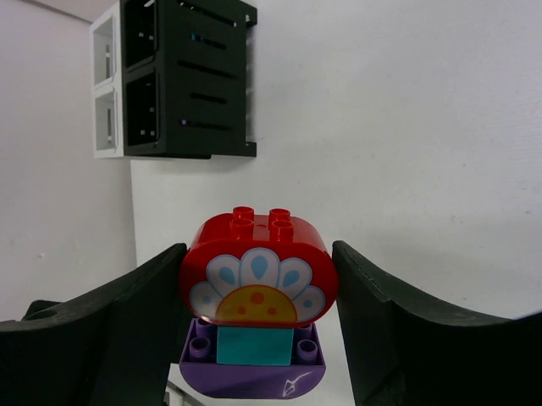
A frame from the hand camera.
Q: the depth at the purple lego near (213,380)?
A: 14.3 centimeters
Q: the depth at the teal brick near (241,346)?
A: 13.9 centimeters
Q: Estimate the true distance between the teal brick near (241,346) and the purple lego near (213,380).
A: 2.1 centimeters
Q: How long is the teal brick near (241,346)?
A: 3.1 centimeters
